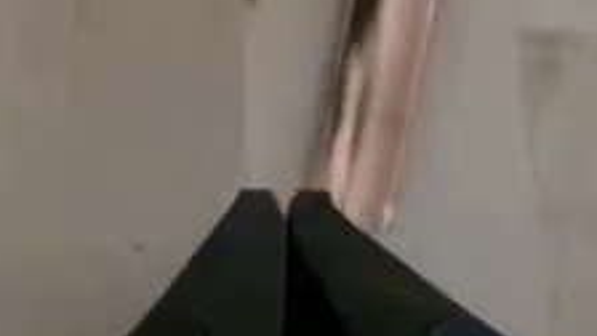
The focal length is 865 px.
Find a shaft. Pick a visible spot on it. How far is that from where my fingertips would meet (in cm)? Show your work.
Where the fingertips would meet: at (279, 226), depth ≈ 10.9 cm
Shaft: at (353, 172), depth ≈ 13.4 cm
Forward = object depth - fingertip depth = 13.4 - 10.9 = 2.5 cm
Right of the fingertips ≈ 1.4 cm
Down from the fingertips ≈ -0.4 cm
Distance = √(forward² + right² + down²) = √(2.5² + 1.4² + (-0.4)²) = 2.9 cm
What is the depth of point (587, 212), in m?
0.13
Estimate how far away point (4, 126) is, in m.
0.13
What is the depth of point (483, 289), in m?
0.13
